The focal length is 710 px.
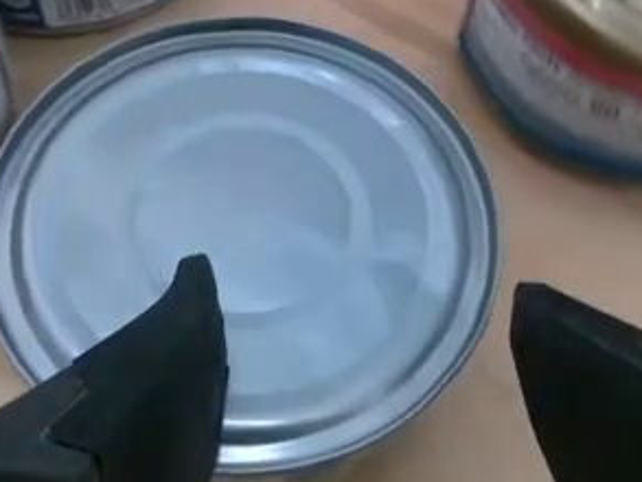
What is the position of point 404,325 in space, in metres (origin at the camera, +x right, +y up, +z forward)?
(0.016, -0.016, 0.137)

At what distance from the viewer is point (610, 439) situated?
0.08 m

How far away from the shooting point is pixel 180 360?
0.265ft

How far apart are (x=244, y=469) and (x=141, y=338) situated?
0.156ft

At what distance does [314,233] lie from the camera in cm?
14.1

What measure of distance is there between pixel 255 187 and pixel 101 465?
3.51 inches

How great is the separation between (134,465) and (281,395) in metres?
0.06

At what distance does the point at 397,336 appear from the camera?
136 mm

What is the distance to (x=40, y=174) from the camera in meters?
0.14

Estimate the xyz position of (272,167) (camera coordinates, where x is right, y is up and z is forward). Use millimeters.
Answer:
(-10, 15, 145)

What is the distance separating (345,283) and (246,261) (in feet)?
0.06

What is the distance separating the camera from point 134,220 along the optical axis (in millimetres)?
140

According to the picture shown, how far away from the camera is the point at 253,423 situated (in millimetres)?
125

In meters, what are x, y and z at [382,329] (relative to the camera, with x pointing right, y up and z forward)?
(0.011, -0.016, 0.137)

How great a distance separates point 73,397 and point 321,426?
0.07 m

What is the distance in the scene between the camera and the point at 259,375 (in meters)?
0.13

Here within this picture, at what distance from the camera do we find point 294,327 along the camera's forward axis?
0.14 metres
